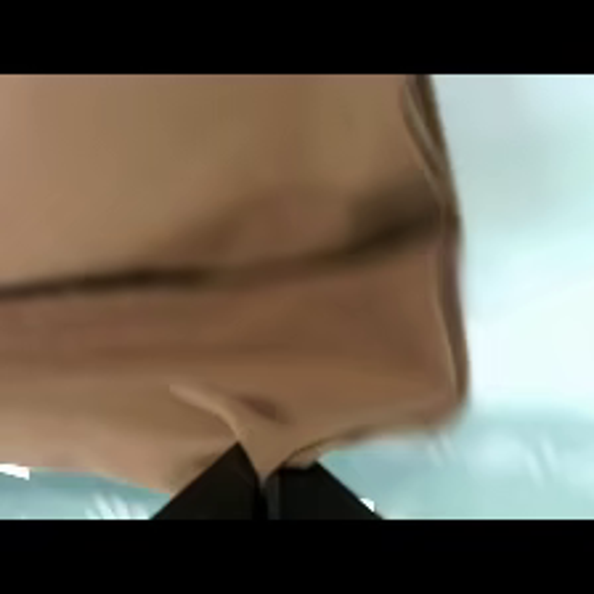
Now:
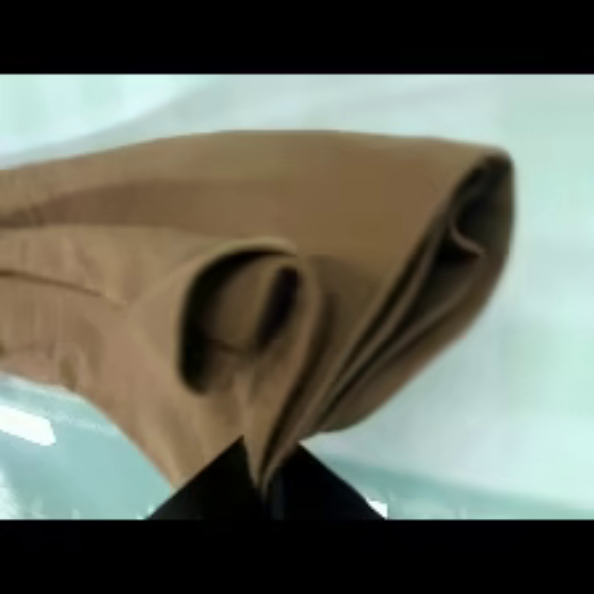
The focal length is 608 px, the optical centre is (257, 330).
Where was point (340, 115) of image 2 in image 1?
out of view
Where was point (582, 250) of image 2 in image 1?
out of view
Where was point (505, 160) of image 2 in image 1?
out of view
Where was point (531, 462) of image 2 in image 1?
[502, 335]
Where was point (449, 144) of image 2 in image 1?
out of view
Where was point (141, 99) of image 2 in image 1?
out of view
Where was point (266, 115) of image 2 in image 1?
out of view
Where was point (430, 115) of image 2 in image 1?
out of view
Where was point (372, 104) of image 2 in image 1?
out of view
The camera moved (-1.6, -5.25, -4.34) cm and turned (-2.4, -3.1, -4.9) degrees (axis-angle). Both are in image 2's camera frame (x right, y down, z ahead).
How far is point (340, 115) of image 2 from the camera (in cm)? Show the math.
Match in image 1: out of view, so can't triangulate
Depth ≈ 24.2 cm
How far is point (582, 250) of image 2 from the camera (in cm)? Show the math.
Match in image 1: out of view, so can't triangulate
Depth ≈ 20.1 cm
